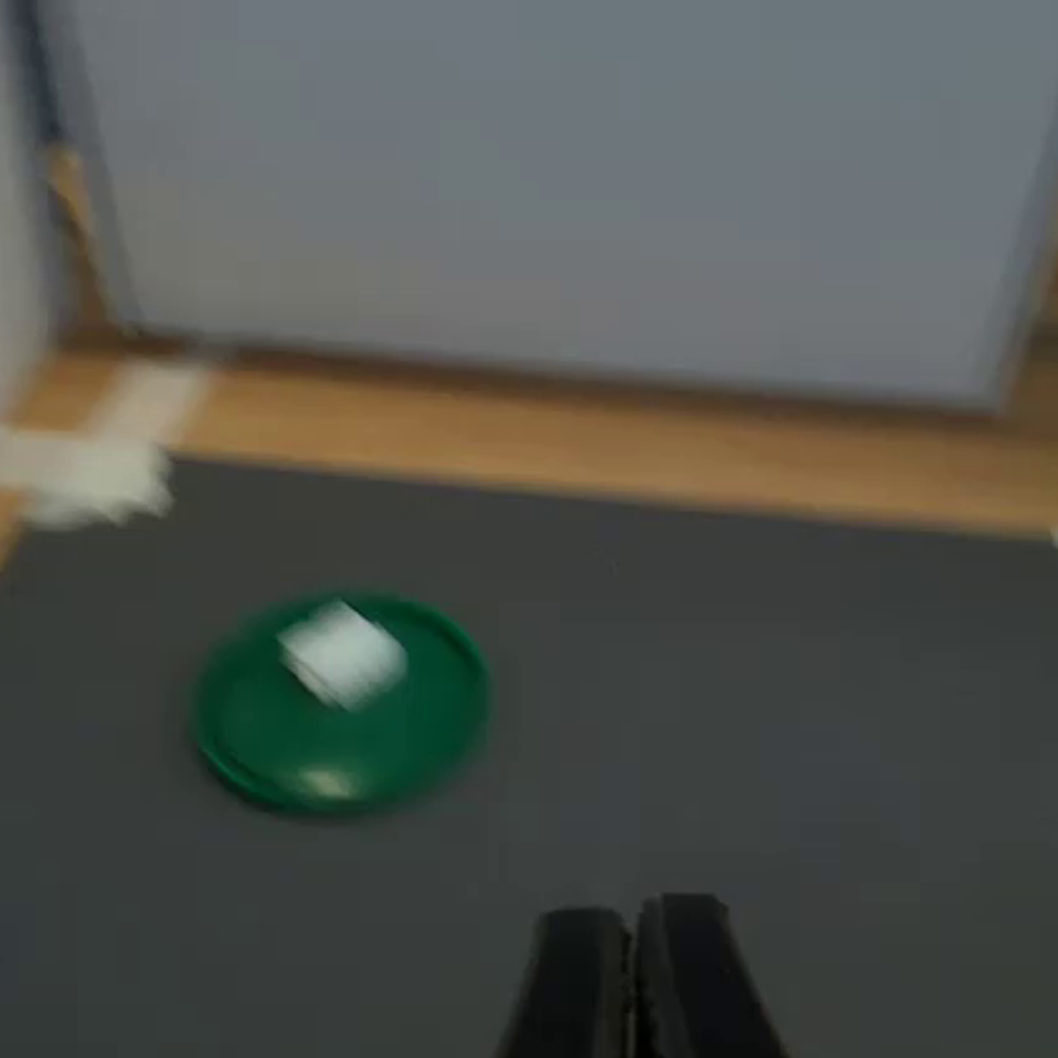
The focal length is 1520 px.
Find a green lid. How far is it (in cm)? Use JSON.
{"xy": [289, 750], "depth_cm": 45.0}
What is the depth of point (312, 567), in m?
0.51
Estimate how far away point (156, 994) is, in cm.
39.4
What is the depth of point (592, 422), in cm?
57.0
